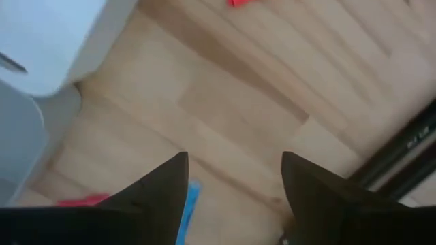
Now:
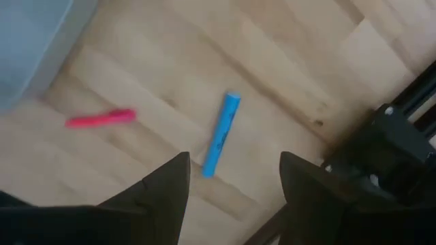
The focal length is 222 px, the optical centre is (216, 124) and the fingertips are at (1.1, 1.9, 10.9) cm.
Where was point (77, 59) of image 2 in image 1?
[60, 158]
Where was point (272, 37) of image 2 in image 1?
[224, 135]
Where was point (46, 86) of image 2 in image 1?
[36, 181]
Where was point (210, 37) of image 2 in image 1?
[164, 134]
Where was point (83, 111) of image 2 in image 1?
[67, 195]
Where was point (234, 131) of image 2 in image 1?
[198, 212]
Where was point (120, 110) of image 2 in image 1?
[96, 194]
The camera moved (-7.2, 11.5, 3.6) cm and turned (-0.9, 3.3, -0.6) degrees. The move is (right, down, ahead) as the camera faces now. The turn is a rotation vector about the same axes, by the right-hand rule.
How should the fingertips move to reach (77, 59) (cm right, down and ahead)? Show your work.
Match in image 1: (60, 158)
Lens distortion: small
Without the rotation = (60, 158) rotated by (0.9, -3.3, 0.6) degrees = (40, 154)
Parallax in y = 154 - 59 = 95 px
Pixels from centre = 154 - 124 = 30 px
Depth = (focal length * move down - pixels from centre * move ahead) / parallax = (222 * 11.5 - 30 * 3.6) / 95 = (2553 - 108) / 95 = 2445 / 95 = 25.7 cm
Right of the camera: about -16.4 cm
Down from the camera: about -7.6 cm
Offset = (right, down, depth) - fingertips = (-16.4, -7.6, 25.7) - (1.1, 1.9, 10.9) = (-17.5, -9.5, 14.8) cm
Would closing now pinch that exact spot? no
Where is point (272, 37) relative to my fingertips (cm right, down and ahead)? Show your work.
Match in image 1: (224, 135)
Lens distortion: small
Without the rotation = (224, 135) rotated by (0.9, -3.3, 0.6) degrees = (211, 132)
Parallax in y = 132 - 37 = 95 px
Pixels from centre = 132 - 124 = 8 px
Depth = (focal length * move down - pixels from centre * move ahead) / parallax = (222 * 11.5 - 8 * 3.6) / 95 = (2553 - 28.8) / 95 = 2524.2 / 95 = 26.6 cm
Right of the camera = (x - centre x) * depth / focal length = (272 - 216) * 26.6 / 222 = 6.7 cm
Down from the camera = (y - centre y) * depth / focal length = (37 - 124) * 26.6 / 222 = -10.4 cm
Offset = (right, down, depth) - fingertips = (6.7, -10.4, 26.6) - (1.1, 1.9, 10.9) = (5.6, -12.3, 15.7) cm
Would closing now pinch that exact spot? no
